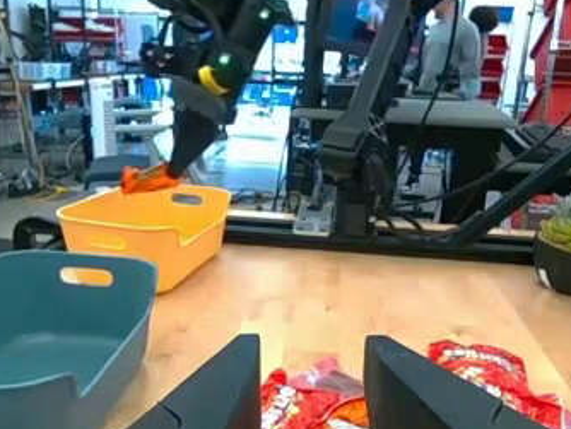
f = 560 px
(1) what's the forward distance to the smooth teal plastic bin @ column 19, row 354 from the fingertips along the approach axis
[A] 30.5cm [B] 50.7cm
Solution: [A] 30.5cm
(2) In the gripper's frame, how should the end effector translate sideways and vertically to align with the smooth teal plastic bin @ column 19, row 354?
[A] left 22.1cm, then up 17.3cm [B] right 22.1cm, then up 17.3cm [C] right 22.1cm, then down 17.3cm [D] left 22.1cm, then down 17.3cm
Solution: [D] left 22.1cm, then down 17.3cm
